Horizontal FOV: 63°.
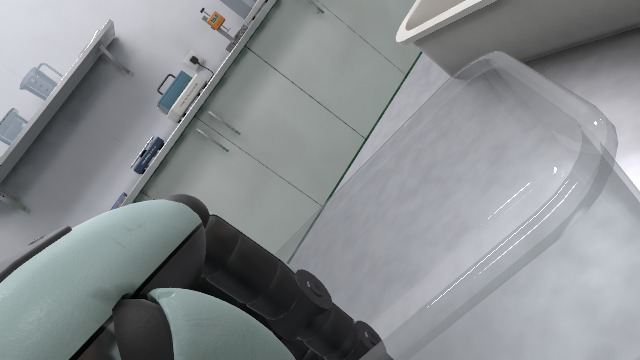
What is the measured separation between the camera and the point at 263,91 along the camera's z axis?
2.415m

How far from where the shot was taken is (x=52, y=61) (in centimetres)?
264.9

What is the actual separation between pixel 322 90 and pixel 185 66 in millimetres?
848

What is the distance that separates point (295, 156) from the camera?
2.467 m

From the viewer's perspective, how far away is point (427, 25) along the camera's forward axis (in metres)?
0.329

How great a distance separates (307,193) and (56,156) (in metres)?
1.298

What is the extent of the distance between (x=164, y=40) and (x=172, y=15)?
145 millimetres

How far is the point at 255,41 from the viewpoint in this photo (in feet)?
7.883

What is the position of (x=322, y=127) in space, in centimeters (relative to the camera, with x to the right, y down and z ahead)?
(1.2, -25.1, 251.1)

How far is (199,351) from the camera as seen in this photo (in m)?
0.075

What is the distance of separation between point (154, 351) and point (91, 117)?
289.9cm

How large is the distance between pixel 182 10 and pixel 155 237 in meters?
3.007

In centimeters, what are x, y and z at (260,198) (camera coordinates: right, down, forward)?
(-27.3, 8.5, 241.1)

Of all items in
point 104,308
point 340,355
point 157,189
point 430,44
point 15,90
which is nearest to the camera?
point 104,308

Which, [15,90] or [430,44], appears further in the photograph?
[15,90]

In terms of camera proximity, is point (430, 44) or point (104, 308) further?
point (430, 44)

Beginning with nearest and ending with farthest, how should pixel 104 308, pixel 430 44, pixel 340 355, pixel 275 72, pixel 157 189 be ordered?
pixel 104 308 → pixel 340 355 → pixel 430 44 → pixel 157 189 → pixel 275 72

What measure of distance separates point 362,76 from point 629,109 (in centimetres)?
241.2

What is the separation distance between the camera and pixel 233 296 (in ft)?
0.423

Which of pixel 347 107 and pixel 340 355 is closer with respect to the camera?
pixel 340 355

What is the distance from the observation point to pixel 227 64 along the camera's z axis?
2.320 metres

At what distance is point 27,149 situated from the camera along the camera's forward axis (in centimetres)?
261.2

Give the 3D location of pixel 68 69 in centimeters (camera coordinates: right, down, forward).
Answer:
(-128.1, -56.3, 267.3)
